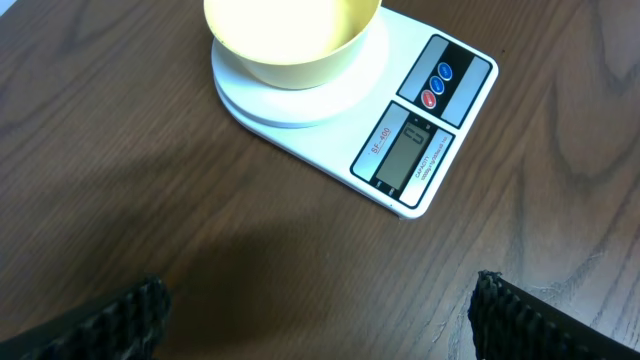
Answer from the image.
> The scale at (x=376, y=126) — how far ahead of the fingertips along the approach axis?
A) 278mm B) 764mm C) 168mm D) 461mm
C)
> For the next grasp on the scale, shift left or shift right?
A) left B) right
B)
